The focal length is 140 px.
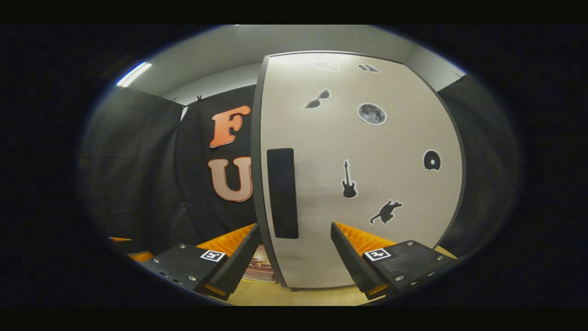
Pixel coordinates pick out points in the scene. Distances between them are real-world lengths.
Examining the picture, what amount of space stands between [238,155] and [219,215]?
551 mm

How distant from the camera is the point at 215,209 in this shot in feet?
2.97

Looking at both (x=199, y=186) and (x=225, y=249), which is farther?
(x=199, y=186)

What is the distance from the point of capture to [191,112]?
678mm

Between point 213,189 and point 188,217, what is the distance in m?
0.44

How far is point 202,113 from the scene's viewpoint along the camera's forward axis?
71.6cm

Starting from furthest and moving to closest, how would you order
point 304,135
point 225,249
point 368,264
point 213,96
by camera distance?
point 213,96 > point 304,135 > point 225,249 > point 368,264

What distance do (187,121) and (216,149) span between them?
1.275ft

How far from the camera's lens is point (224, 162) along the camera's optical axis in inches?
32.97

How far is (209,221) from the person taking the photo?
918 mm

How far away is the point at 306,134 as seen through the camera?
176 millimetres

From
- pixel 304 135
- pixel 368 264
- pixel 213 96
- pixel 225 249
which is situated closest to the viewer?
pixel 368 264

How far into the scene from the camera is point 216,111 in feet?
2.46

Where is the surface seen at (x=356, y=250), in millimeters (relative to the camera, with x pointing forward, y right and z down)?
(82, 48, 64)

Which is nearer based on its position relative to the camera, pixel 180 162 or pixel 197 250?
pixel 197 250

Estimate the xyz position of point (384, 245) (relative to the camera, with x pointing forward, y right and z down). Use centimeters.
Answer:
(7.7, 7.3, 6.3)

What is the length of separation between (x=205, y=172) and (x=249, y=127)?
466 millimetres

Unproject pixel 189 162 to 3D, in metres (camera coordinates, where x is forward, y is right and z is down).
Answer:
(0.768, -0.753, -0.111)

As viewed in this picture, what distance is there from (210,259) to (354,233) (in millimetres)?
125

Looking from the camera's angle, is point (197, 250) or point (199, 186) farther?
point (199, 186)

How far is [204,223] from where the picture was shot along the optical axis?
905 mm

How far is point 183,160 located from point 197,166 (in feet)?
0.48

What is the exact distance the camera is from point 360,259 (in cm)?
6.7
